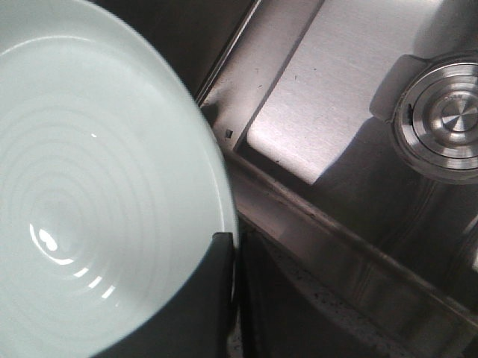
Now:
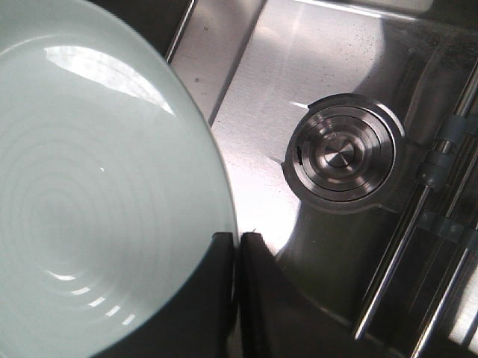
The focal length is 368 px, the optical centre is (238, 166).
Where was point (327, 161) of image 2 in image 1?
[443, 123]
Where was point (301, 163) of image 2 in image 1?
[411, 122]
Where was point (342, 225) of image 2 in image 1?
[452, 195]
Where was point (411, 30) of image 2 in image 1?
out of view
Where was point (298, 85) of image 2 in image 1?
[417, 36]
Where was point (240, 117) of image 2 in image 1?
[341, 66]
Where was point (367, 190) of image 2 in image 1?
out of view
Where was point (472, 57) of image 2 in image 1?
out of view
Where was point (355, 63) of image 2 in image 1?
out of view
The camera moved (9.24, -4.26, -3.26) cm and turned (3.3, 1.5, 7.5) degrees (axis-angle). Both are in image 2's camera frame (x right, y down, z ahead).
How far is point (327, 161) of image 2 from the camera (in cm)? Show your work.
In image 1: (443, 123)
Lens distortion: small
Without the rotation = (443, 123) rotated by (-3.3, -1.5, -7.5) degrees = (423, 120)
Shift in x = 423 − 327 = 96 px
Pixels from centre = 423 − 238 = 185 px
Depth = (focal length × move right − pixels from centre × move ahead) / shift = (368 × 9.24 − 185 × (-3.26)) / 96 = (3400.32 − (-603.1)) / 96 = 4003.42 / 96 = 41.7 cm
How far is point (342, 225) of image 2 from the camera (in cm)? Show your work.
In image 1: (452, 195)
Lens distortion: small
Without the rotation = (452, 195) rotated by (-3.3, -1.5, -7.5) degrees = (443, 188)
Shift in x = 443 − 342 = 101 px
Pixels from centre = 443 − 238 = 205 px
Depth = (focal length × move right − pixels from centre × move ahead) / shift = (368 × 9.24 − 205 × (-3.26)) / 101 = (3400.32 − (-668.3)) / 101 = 4068.62 / 101 = 40.3 cm
